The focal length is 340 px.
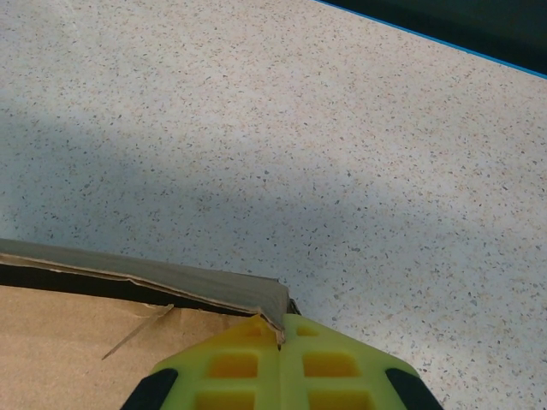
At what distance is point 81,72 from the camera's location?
381 millimetres

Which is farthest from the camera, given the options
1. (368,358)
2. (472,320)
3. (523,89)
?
(523,89)

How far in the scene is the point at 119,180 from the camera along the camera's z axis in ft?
1.05

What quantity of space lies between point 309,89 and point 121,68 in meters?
0.22

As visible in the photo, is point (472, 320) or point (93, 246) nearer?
point (472, 320)

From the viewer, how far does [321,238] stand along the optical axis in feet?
0.96

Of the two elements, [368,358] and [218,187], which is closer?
[368,358]

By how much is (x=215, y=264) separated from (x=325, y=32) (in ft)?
1.00

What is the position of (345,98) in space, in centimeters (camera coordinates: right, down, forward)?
(7.7, -11.5, 35.9)

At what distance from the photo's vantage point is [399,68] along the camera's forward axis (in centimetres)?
37.6

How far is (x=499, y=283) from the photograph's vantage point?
27.2 cm

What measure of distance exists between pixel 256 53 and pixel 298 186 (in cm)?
18.1

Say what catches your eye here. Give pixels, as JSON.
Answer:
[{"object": "box", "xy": [76, 333]}]

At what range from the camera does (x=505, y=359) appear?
0.25 meters

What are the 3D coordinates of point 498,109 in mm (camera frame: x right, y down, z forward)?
(237, -100, 349)

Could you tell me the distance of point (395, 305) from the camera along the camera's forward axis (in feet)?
0.87

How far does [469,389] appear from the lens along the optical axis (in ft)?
0.79

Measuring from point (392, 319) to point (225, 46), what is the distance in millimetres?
342
